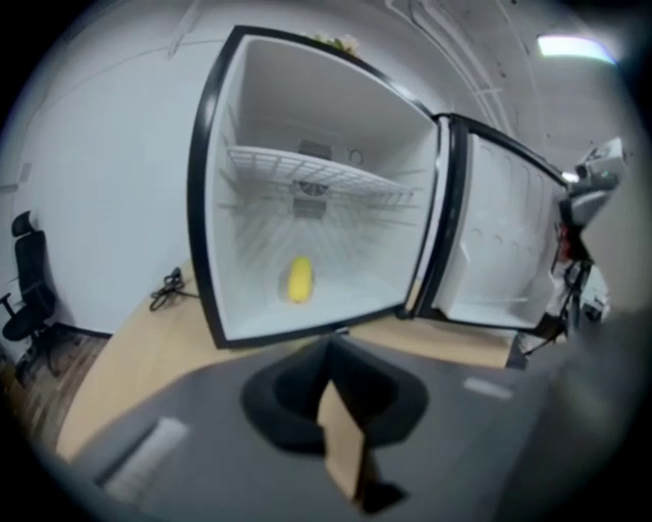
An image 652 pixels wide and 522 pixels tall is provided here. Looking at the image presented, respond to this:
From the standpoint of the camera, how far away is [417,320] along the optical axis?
14.22 inches

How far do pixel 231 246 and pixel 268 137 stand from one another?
0.263m

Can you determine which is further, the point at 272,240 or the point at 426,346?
the point at 272,240

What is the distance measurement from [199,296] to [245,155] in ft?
0.627

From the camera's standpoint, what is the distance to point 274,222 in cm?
36.1

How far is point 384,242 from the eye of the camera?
0.397 m

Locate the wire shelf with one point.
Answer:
(317, 173)

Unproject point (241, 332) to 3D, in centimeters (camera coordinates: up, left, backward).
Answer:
(-10.9, 13.0, -20.2)

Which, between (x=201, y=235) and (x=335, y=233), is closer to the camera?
(x=201, y=235)

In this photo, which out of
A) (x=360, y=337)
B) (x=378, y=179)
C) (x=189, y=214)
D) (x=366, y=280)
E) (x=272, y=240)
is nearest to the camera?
(x=189, y=214)

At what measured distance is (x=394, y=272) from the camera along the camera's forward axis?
0.370 metres

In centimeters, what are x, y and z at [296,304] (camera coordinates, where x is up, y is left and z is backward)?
(-8.5, 6.0, -28.9)

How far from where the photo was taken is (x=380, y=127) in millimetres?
279

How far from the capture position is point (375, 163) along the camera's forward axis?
0.389 meters

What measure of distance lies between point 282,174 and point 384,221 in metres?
0.275

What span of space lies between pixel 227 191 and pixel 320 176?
17.6 cm

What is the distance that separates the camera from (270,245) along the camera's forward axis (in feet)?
1.225

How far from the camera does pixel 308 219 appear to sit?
0.396 metres
